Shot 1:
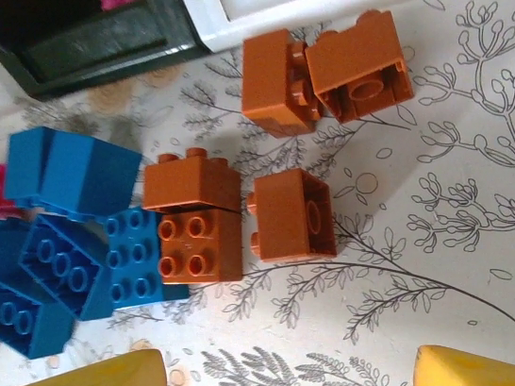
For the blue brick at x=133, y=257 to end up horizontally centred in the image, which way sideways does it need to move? right
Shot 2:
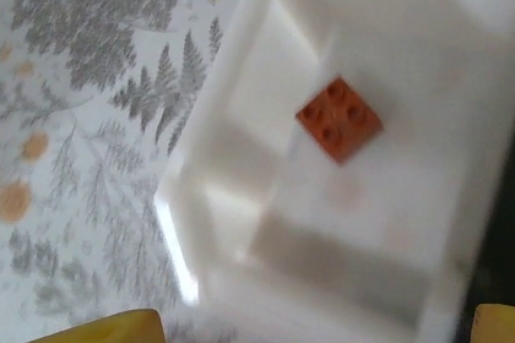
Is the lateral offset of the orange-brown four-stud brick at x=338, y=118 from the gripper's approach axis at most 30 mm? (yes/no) yes
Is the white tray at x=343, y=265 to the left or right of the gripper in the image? right
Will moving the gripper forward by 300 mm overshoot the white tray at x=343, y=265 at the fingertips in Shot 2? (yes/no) yes
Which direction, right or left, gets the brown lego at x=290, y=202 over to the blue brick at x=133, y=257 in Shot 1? left
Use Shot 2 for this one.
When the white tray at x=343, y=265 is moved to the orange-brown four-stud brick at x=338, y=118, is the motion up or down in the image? up
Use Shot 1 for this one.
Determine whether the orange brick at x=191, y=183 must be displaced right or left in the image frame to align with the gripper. right
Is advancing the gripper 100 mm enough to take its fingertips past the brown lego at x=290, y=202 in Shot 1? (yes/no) yes
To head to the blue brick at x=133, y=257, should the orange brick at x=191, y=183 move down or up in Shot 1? down
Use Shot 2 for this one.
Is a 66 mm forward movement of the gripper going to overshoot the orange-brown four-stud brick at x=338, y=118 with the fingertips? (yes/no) no
